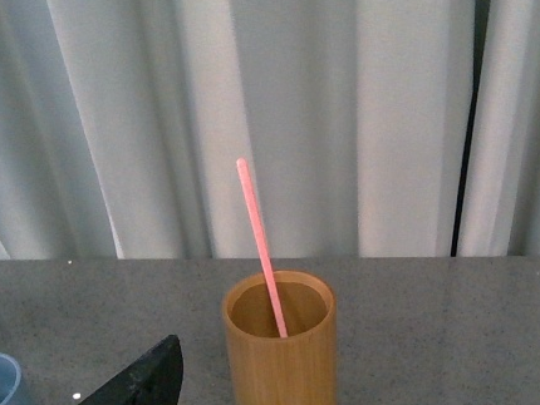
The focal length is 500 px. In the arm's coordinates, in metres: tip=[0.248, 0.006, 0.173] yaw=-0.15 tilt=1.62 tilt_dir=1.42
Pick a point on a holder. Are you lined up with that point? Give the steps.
Holder: pixel (280, 395)
Where the gripper would land if lowered vertically: below the picture
Gap right in the picture ≈ -0.054 m
Gap up in the picture ≈ 0.180 m
Picture right, in the arm's axes = (cos(yaw), sin(yaw)) = (cos(-0.15), sin(-0.15)) = (0.989, -0.149)
Picture up, in the arm's axes = (-sin(yaw), cos(yaw)) = (0.149, 0.989)
Move = gap right × picture right + gap up × picture up = -0.054 × (0.989, -0.149) + 0.180 × (0.149, 0.989) = (-0.027, 0.186) m
New position = tip + move = (0.248, 0.006) + (-0.027, 0.186) = (0.221, 0.192) m
Distance to move = √((-0.027)² + 0.186²) = 0.188 m
Lined up (within 0.02 m)? 0.188 ≥ 0.02, so no
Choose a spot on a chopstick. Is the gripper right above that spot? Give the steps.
Chopstick: pixel (259, 245)
Where the gripper would land if lowered vertically: below the picture
Gap right in the picture ≈ -0.071 m
Gap up in the picture ≈ 0.255 m
Picture right, in the arm's axes = (cos(yaw), sin(yaw)) = (cos(-0.15), sin(-0.15)) = (0.989, -0.149)
Picture up, in the arm's axes = (-sin(yaw), cos(yaw)) = (0.149, 0.989)
Move = gap right × picture right + gap up × picture up = -0.071 × (0.989, -0.149) + 0.255 × (0.149, 0.989) = (-0.032, 0.263) m
New position = tip + move = (0.248, 0.006) + (-0.032, 0.263) = (0.216, 0.269) m
Distance to move = √((-0.032)² + 0.263²) = 0.265 m
Lined up (within 0.02 m)? 0.265 ≥ 0.02, so no
